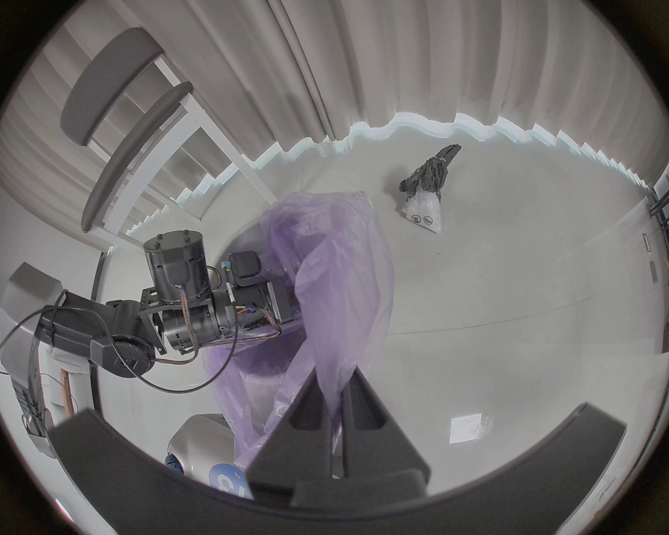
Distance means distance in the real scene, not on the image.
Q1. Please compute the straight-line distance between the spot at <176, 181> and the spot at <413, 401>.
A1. 54.0in

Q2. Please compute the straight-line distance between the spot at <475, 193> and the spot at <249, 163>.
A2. 34.3in

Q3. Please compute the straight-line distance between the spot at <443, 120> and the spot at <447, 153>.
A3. 15.3in

